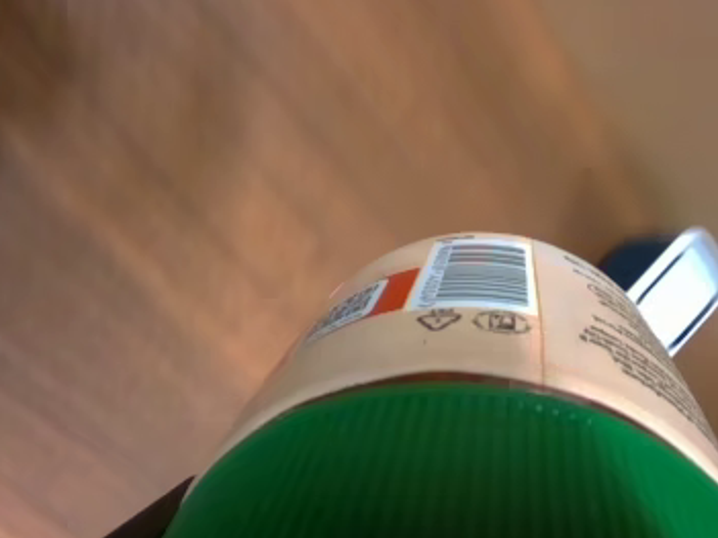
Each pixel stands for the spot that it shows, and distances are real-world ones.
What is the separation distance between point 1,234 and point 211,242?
109 millimetres

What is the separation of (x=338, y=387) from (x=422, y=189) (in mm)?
440

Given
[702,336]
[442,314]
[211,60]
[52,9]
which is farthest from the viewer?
[702,336]

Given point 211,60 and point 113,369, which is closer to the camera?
point 113,369

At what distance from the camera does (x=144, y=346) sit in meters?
0.411

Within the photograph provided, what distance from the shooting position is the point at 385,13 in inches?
19.29

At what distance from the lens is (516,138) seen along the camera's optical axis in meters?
0.551

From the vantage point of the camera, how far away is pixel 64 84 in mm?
392

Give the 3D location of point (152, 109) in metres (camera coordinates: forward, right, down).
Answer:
(0.414, -0.119, -0.094)

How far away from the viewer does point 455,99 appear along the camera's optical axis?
1.706 feet

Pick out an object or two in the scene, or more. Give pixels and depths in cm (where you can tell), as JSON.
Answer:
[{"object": "container", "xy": [481, 348], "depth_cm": 7.6}, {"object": "ribbed green cap", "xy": [461, 518]}, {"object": "barcode", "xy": [477, 275]}]

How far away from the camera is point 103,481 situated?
40.2cm

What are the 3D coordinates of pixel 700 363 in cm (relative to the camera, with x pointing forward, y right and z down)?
(68.3, 37.6, 10.4)

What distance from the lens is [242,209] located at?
0.439m

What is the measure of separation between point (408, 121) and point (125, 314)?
0.237 m

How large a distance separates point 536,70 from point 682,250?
0.655ft

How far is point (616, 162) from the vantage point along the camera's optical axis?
0.612 m

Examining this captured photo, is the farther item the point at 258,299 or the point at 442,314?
the point at 258,299
